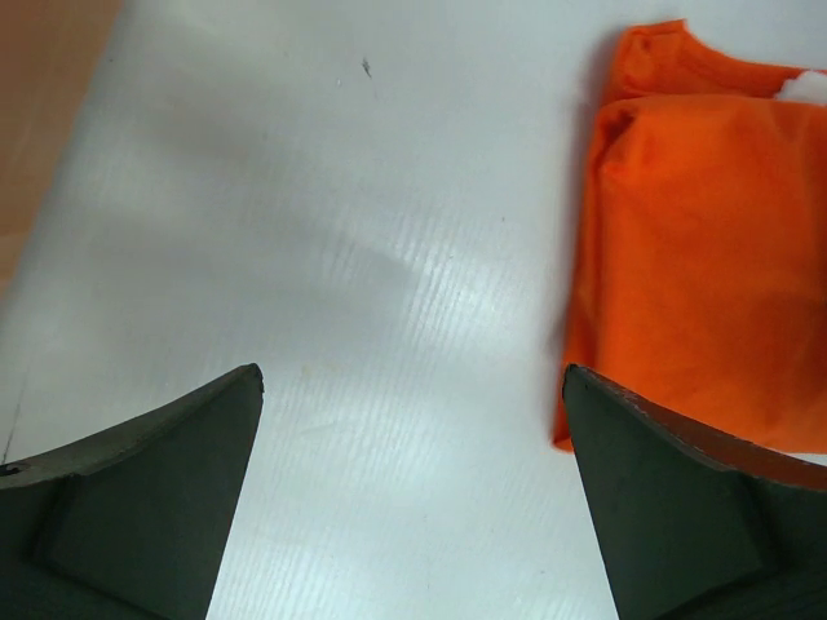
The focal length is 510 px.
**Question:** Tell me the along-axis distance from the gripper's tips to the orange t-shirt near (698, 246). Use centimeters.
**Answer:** 10.6

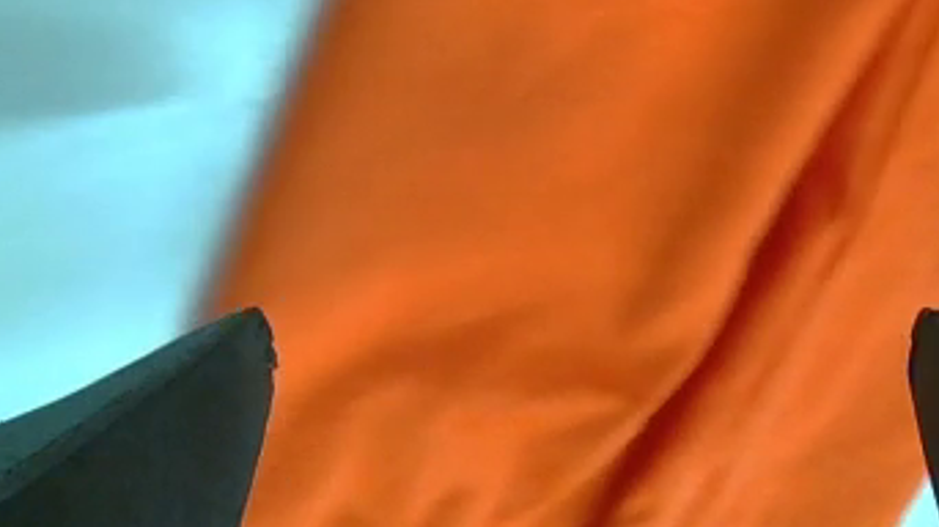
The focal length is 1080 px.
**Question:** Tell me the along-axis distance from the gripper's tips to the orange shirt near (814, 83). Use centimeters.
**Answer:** 8.4

